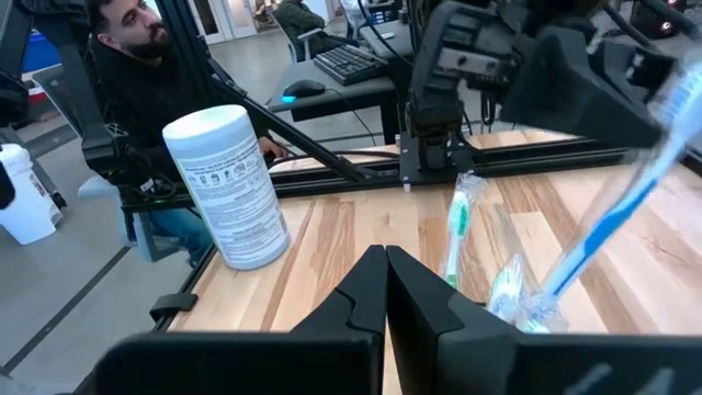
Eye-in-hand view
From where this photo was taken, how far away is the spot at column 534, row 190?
It's about 54.9 cm away.
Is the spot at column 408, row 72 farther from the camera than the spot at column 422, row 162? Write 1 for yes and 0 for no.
1
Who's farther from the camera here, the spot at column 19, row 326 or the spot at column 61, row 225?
The spot at column 61, row 225, it's more distant.
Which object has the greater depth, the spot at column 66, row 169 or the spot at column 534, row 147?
The spot at column 66, row 169 sits farther back.
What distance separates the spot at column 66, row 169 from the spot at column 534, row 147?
About 399.5 cm, straight-line.
